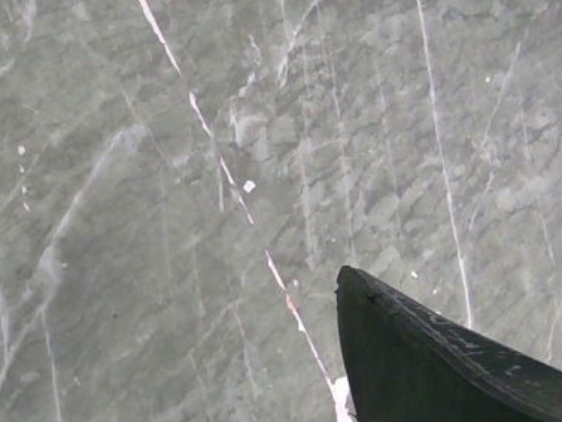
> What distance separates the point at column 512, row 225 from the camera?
17.9 inches
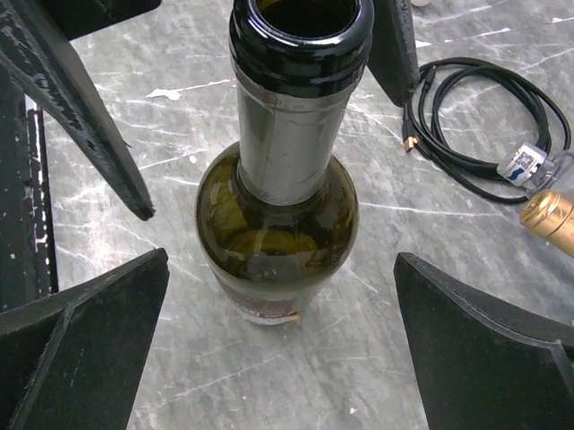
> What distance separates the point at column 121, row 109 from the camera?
15.7 inches
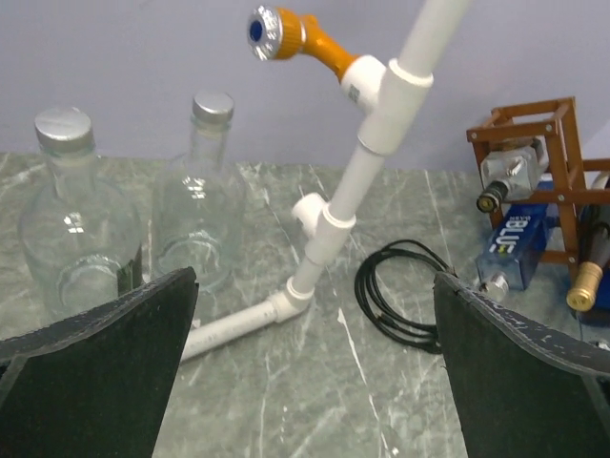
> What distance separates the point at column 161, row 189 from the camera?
15.8 inches
